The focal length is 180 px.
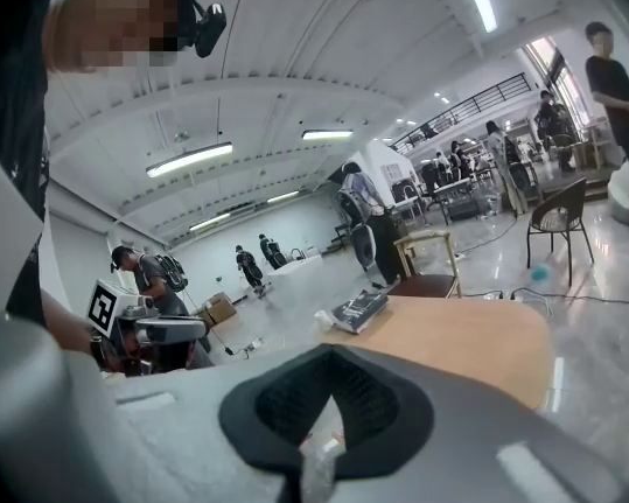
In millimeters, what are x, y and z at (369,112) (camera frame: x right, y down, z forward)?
(1124, -3046, 3159)

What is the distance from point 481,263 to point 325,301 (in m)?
2.075

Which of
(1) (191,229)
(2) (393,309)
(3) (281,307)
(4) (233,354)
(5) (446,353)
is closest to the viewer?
(5) (446,353)

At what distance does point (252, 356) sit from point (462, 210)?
4.477 meters

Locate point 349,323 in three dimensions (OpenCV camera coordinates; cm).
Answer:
(15.2, 32.3, 73.8)

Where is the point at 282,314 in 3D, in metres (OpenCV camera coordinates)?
(-0.534, 1.042, 2.827)

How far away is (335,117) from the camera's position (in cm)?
300.8

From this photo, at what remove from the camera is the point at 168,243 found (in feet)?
13.688

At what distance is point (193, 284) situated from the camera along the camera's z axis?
161.82 inches

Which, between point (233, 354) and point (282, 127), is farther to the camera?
point (282, 127)

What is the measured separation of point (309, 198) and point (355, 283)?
3.273 meters

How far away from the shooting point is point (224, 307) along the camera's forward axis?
429.6cm

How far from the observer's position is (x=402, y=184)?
13.603 ft

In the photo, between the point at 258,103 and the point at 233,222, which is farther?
the point at 233,222

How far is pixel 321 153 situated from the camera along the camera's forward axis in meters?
4.268

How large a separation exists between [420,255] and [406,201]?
6.856ft

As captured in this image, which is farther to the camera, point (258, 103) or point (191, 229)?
point (191, 229)

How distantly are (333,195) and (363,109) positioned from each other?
271.6 centimetres

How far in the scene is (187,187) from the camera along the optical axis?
9.176 feet

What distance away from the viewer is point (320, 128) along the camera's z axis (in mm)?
3285

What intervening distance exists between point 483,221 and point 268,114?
3.986m

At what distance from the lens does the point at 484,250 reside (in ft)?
5.018

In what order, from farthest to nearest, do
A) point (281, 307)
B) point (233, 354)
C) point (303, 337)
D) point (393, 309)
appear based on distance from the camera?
1. point (281, 307)
2. point (233, 354)
3. point (303, 337)
4. point (393, 309)
